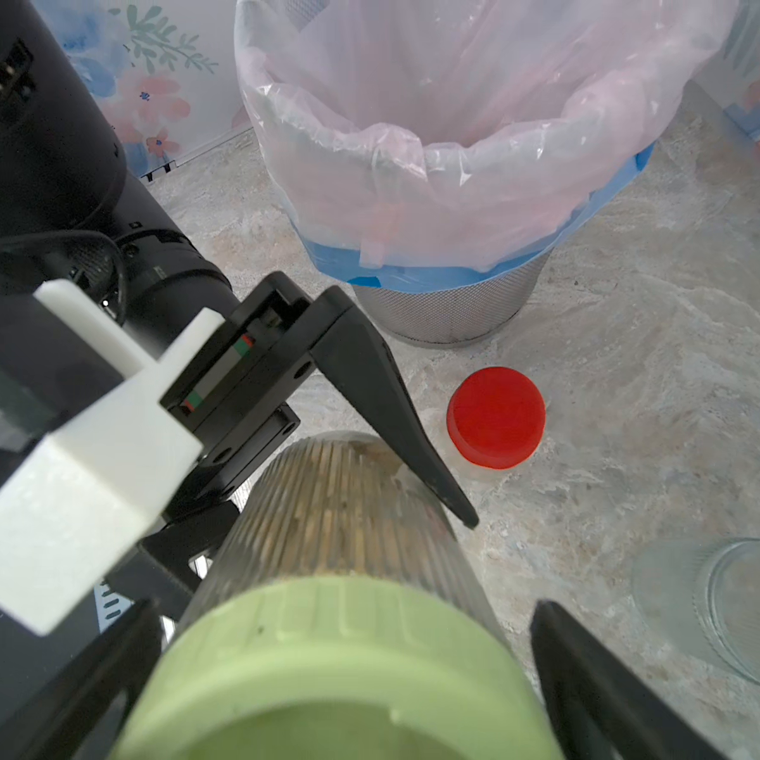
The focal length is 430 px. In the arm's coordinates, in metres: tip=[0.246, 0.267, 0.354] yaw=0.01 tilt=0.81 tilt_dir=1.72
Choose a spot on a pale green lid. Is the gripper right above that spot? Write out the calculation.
Pale green lid: pixel (330, 666)
Spot straight below the gripper: (354, 623)
Offset right in the image ≈ 0.002 m
Offset up in the image ≈ 0.001 m
Image right, in the arm's axes = (cos(yaw), sin(yaw)) = (cos(0.01), sin(0.01)) = (1.000, 0.010)
Image up, in the arm's axes = (-sin(yaw), cos(yaw)) = (-0.010, 1.000)
Move = offset right × image right + offset up × image up = 0.002 × (1.000, 0.010) + 0.001 × (-0.010, 1.000) = (0.002, 0.001) m
Target = tip + move = (0.246, 0.267) + (0.002, 0.001) = (0.248, 0.268) m
Length of the move = √(0.002² + 0.001²) = 0.002 m
Lined up (within 0.02 m)? 0.002 < 0.02, so yes
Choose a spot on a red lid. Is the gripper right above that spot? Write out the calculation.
Red lid: pixel (494, 413)
Spot straight below the gripper: (354, 623)
Offset right in the image ≈ 0.074 m
Offset up in the image ≈ 0.101 m
Image right, in the arm's axes = (cos(yaw), sin(yaw)) = (cos(0.01), sin(0.01)) = (1.000, 0.010)
Image up, in the arm's axes = (-sin(yaw), cos(yaw)) = (-0.010, 1.000)
Move = offset right × image right + offset up × image up = 0.074 × (1.000, 0.010) + 0.101 × (-0.010, 1.000) = (0.073, 0.102) m
Target = tip + move = (0.246, 0.267) + (0.073, 0.102) = (0.319, 0.369) m
Length of the move = √(0.073² + 0.102²) = 0.125 m
Lined up (within 0.02 m)? 0.125 ≥ 0.02, so no
